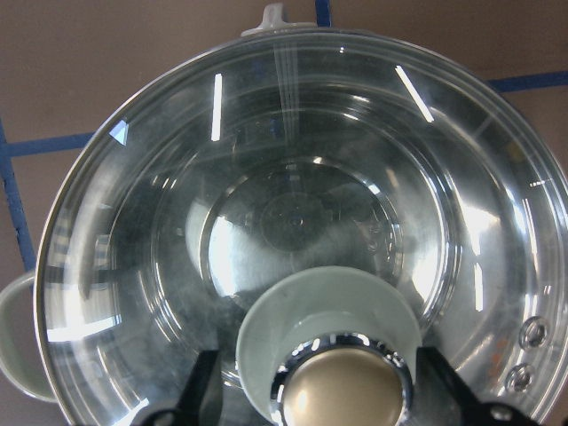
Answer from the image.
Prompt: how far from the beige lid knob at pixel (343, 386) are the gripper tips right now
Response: ~4.0 cm

